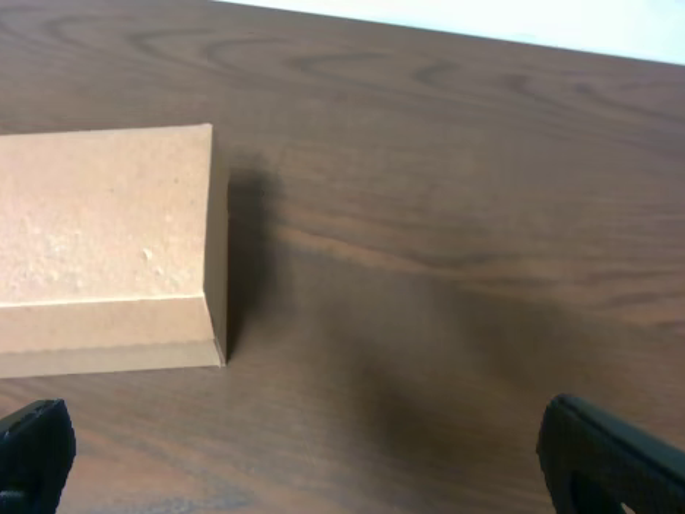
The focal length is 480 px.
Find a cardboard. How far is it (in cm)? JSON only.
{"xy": [32, 265], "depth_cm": 25.0}
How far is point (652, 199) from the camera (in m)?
0.412
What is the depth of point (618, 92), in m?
0.495
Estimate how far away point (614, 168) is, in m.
0.432
